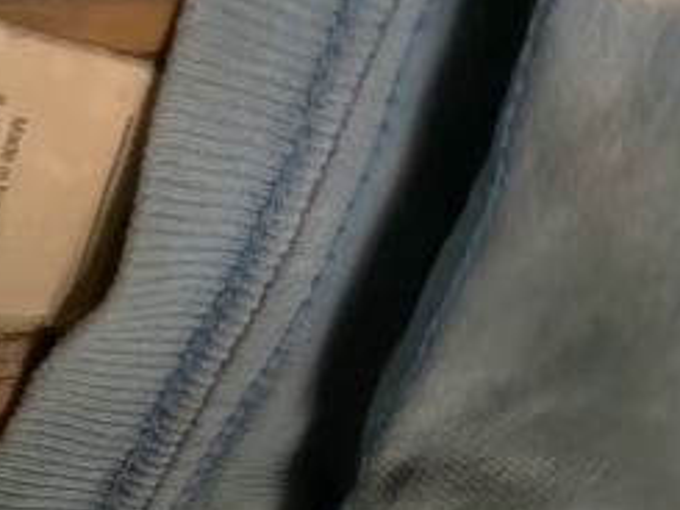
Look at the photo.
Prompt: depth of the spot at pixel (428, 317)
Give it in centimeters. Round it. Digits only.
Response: 9

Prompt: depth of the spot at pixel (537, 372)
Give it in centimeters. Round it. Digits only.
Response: 9

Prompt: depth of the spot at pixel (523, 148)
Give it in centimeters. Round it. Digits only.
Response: 8

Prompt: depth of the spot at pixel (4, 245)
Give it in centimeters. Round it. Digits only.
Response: 8

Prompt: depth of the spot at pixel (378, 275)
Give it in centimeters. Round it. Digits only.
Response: 10

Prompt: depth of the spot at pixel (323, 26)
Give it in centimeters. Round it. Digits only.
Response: 8

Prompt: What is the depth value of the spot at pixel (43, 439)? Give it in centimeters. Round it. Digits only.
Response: 9

